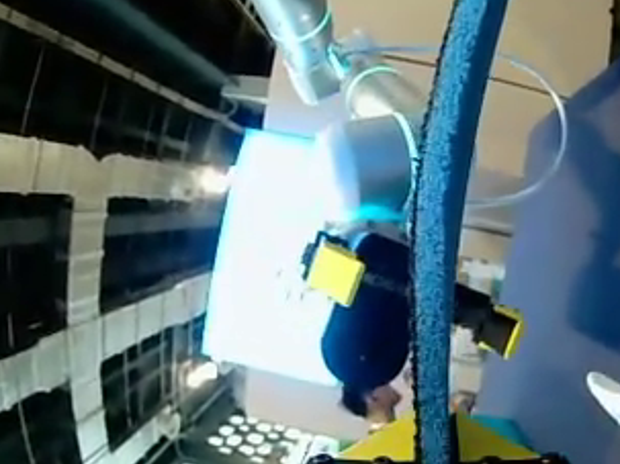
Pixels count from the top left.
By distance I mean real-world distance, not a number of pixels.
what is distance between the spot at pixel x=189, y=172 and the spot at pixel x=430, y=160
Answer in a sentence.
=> The distance separating the spot at pixel x=189, y=172 and the spot at pixel x=430, y=160 is roughly 6.75 metres.
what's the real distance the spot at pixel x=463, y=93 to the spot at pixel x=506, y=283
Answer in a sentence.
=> The segment joining the spot at pixel x=463, y=93 and the spot at pixel x=506, y=283 has a length of 0.99 metres.
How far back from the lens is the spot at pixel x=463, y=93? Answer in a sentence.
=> The spot at pixel x=463, y=93 sits 0.06 metres from the camera.
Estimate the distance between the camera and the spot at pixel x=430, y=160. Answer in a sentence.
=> The range from the camera to the spot at pixel x=430, y=160 is 0.07 metres.
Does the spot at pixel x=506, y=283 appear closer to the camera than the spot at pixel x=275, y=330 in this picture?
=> yes
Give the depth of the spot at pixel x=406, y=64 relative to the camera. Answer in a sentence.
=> From where the picture was taken, the spot at pixel x=406, y=64 is about 2.11 metres away.
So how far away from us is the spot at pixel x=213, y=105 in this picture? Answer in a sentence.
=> In camera coordinates, the spot at pixel x=213, y=105 has a depth of 6.49 metres.
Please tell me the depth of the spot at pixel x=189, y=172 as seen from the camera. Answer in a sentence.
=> From where the picture was taken, the spot at pixel x=189, y=172 is about 6.48 metres away.
